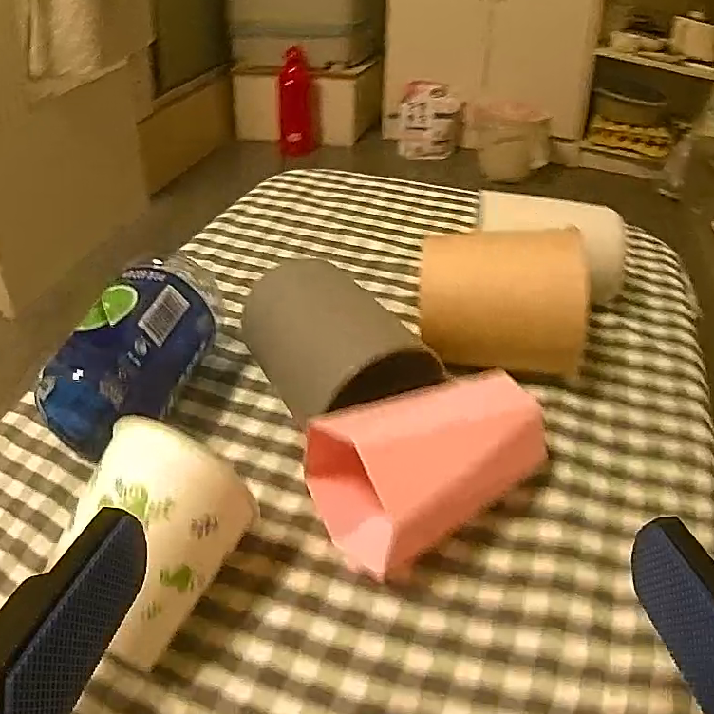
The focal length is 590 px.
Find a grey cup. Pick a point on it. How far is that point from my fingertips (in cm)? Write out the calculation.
Where the fingertips would meet: pixel (398, 507), depth ≈ 12.9 cm
Grey cup: pixel (321, 336), depth ≈ 26.6 cm
Ahead = object depth - fingertip depth = 26.6 - 12.9 = 13.7 cm
Right of the fingertips ≈ -3.4 cm
Down from the fingertips ≈ -4.1 cm
Distance = √(ahead² + right² + down²) = √(13.7² + (-3.4)² + (-4.1)²) = 14.7 cm
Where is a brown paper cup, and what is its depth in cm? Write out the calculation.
Position in the image: (499, 297)
Edges: (419, 298), (587, 303)
Span in the image = √((587 - 419)² + (303 - 298)²) = 168 px
Real span ≈ 8.8 cm
Depth = focal length · real span / span in the image = 590 · 8.8 / 168 = 30.9 cm
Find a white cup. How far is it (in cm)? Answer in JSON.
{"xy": [189, 498], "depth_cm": 19.6}
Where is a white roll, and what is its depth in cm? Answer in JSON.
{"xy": [505, 212], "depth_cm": 36.5}
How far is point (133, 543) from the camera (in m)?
0.097
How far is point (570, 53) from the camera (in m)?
1.713
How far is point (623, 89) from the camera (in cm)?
187.9
